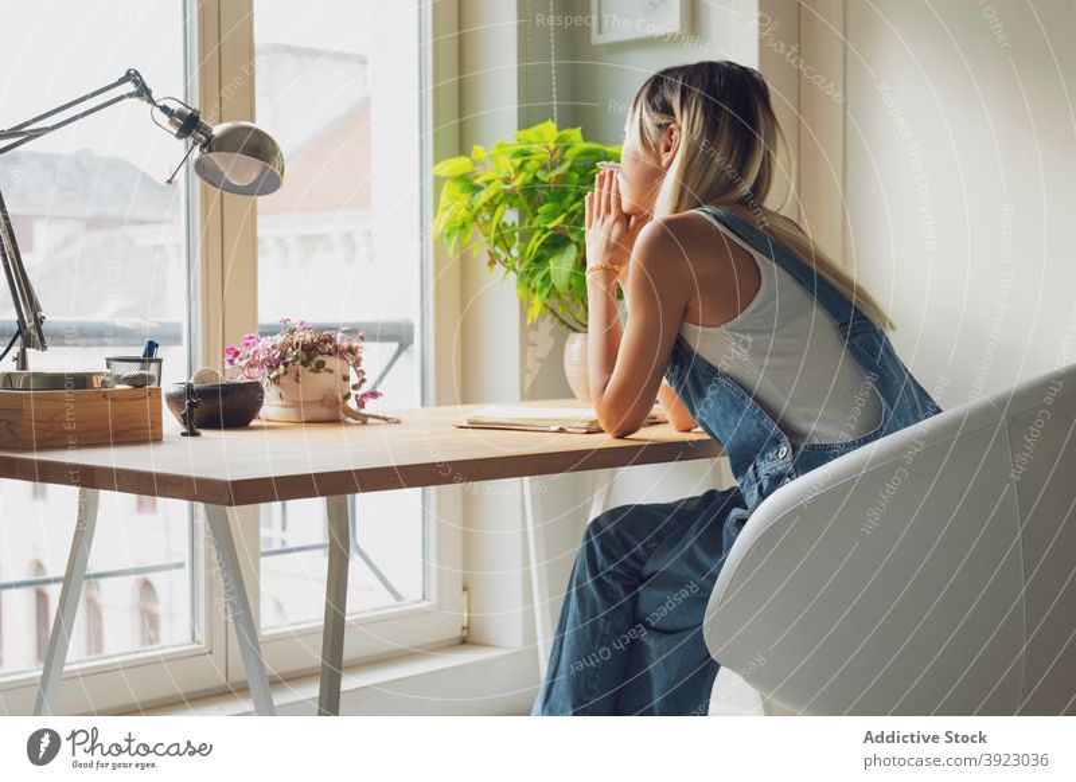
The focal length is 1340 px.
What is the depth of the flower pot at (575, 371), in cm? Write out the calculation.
Endpoints: (574, 332), (579, 400)
Real size ~ 12.0 cm
Size in the image = sqrt((579 - 574)**2 + (400 - 332)**2) = 68 px
Distance = focal length * real size / size in the image = 1340 * 12.0 / 68 = 236.5 cm
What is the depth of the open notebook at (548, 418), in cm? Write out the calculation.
Endpoints: (466, 416), (664, 423)
Real size ~ 28.3 cm
Size in the image = sqrt((664 - 466)**2 + (423 - 416)**2) = 198 px
Distance = focal length * real size / size in the image = 1340 * 28.3 / 198 = 191.5 cm
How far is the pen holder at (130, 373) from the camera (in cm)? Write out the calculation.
Endpoints: (106, 369), (162, 369)
Real size ~ 7.4 cm
Size in the image = 162 - 106 = 56 px
Distance = focal length * real size / size in the image = 1340 * 7.4 / 56 = 177.1 cm
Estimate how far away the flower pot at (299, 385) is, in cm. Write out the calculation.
Endpoints: (264, 389), (350, 389)
Real size ~ 12.7 cm
Size in the image = 350 - 264 = 86 px
Distance = focal length * real size / size in the image = 1340 * 12.7 / 86 = 197.9 cm
